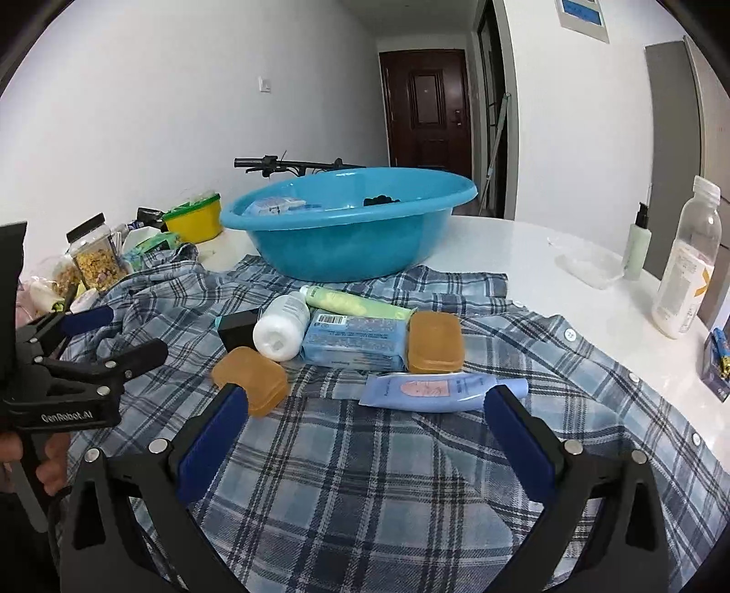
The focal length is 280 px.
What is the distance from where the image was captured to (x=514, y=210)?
136.1 centimetres

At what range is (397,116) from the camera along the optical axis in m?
3.372

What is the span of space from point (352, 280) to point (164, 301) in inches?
10.07

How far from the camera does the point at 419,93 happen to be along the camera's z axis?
307.1cm

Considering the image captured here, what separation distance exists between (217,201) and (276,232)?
1.392 feet

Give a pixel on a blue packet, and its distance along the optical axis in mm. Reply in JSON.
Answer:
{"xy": [354, 340], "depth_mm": 206}

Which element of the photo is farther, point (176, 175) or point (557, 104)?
point (557, 104)

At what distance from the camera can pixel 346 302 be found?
260 mm

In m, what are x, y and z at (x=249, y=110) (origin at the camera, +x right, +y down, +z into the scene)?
(-0.548, -0.926, 1.012)

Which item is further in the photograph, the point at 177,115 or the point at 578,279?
the point at 177,115

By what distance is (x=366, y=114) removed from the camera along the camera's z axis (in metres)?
2.651

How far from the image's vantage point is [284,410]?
18.2cm

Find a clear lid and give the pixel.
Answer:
(589, 269)

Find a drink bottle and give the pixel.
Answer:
[687,265]

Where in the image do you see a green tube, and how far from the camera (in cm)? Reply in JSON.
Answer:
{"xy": [356, 304], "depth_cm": 25.7}

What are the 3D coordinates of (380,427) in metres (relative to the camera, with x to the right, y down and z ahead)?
(0.010, 0.076, 0.161)

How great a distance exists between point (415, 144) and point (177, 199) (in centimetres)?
368.8

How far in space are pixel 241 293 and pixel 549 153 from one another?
1.572 m

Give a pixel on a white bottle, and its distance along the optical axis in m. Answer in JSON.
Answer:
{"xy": [281, 326], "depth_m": 0.196}

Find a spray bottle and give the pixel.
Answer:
(639, 247)

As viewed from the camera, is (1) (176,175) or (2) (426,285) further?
(1) (176,175)

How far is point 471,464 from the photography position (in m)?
0.137

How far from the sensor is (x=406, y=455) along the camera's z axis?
14.2 centimetres
